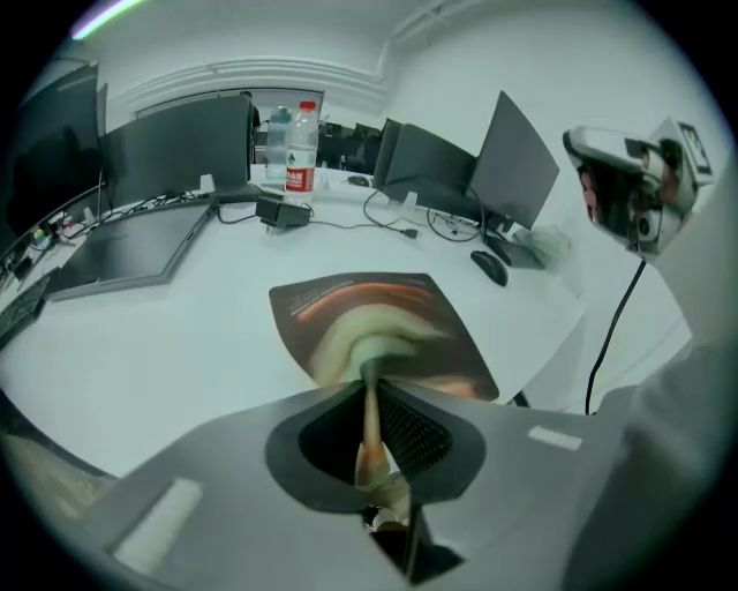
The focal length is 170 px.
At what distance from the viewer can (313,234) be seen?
0.922ft

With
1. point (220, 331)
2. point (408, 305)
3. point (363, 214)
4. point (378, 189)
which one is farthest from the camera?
point (378, 189)

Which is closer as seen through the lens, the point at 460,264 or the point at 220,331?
the point at 220,331

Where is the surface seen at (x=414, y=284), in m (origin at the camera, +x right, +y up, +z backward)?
(0.065, 0.013, -0.236)

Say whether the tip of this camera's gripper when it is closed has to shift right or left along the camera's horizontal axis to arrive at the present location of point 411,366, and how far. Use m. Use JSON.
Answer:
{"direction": "right", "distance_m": 0.031}

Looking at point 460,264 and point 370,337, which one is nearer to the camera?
point 370,337

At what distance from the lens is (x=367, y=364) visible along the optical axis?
0.481 ft

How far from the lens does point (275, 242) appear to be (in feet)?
0.80

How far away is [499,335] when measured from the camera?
0.709ft

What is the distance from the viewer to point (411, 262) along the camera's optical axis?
29.1 cm

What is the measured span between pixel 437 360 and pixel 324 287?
0.15 m

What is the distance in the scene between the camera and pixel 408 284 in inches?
9.07

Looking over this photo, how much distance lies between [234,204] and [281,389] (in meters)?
0.41

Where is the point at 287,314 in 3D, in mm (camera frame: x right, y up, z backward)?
(-80, -20, -164)

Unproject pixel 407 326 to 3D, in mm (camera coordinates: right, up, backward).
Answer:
(41, -33, -174)

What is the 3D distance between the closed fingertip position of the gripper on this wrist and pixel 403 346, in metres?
0.06

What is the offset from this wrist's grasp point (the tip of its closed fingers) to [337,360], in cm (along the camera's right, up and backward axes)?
(-3.5, -0.4, -3.3)

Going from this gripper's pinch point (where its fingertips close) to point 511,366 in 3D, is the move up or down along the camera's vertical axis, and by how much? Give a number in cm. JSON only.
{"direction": "down", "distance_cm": 4.1}

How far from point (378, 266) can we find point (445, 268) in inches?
5.58

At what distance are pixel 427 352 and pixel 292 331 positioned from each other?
0.441ft

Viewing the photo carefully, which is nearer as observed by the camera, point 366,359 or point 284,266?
point 366,359

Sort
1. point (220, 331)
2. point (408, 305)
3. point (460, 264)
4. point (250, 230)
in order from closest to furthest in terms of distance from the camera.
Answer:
point (220, 331)
point (408, 305)
point (250, 230)
point (460, 264)

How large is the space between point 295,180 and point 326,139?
7.566ft

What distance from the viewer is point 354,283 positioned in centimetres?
21.4

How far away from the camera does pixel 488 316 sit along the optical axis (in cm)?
24.0

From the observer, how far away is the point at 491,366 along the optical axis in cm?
17.3

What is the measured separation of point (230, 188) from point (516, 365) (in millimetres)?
660
